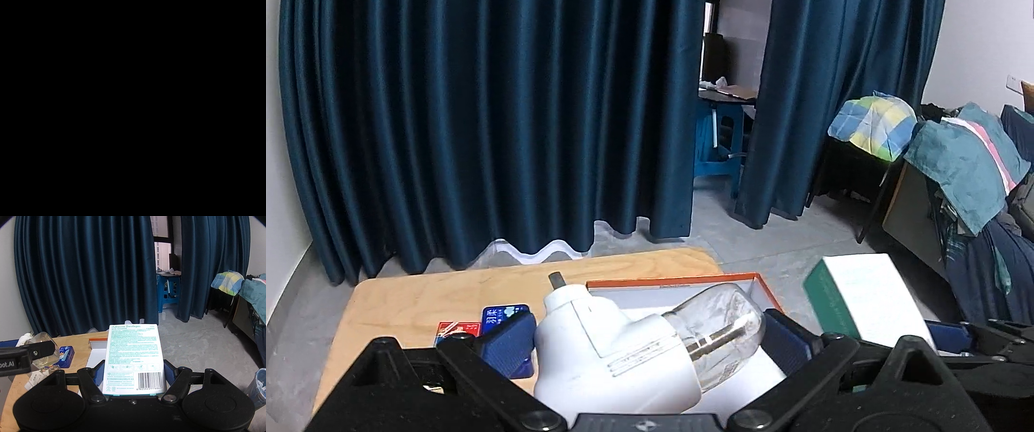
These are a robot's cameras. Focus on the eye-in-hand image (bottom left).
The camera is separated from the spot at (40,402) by 4.1 cm.
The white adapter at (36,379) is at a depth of 26.7 cm.
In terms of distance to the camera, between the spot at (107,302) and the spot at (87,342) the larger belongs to the spot at (107,302).
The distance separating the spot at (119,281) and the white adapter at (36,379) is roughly 89.6 cm.
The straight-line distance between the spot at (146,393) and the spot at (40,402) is 8.6 cm.
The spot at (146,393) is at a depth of 10.1 cm.
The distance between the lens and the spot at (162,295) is 134.3 cm.
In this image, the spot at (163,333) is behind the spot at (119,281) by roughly 17.7 cm.
